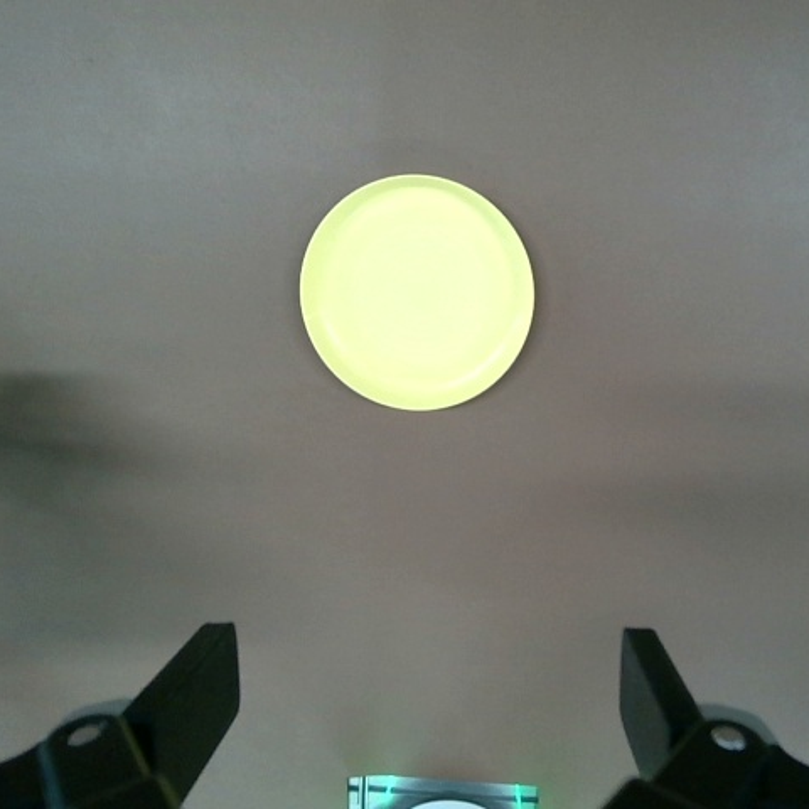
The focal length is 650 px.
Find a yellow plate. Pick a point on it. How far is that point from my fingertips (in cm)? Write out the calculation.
Where the fingertips would meet: pixel (436, 644), depth ~ 16.4 cm
Yellow plate: pixel (420, 292), depth ~ 52.3 cm
Forward = object depth - fingertip depth = 52.3 - 16.4 = 35.9 cm
Right of the fingertips ~ -3.6 cm
Down from the fingertips ~ -15.2 cm
Distance = sqrt(forward**2 + right**2 + down**2) = sqrt(35.9**2 + (-3.6)**2 + (-15.2)**2) = 39.2 cm
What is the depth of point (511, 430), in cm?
54.8
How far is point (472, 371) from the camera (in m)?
0.536
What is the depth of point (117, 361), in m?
0.543
